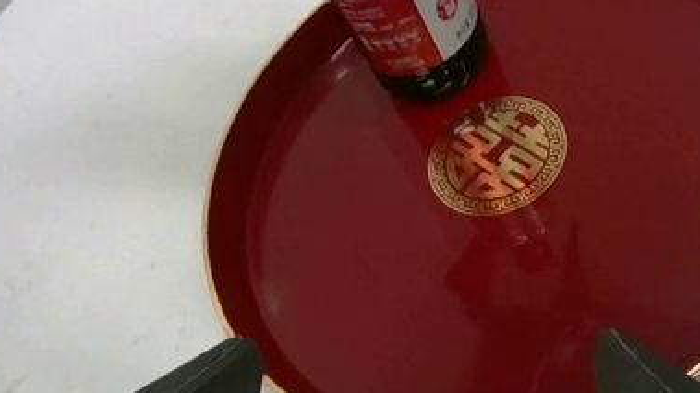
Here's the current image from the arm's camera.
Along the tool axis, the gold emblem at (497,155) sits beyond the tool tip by 184 millimeters.
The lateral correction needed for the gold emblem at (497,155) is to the right.
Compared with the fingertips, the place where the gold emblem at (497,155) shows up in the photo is higher.
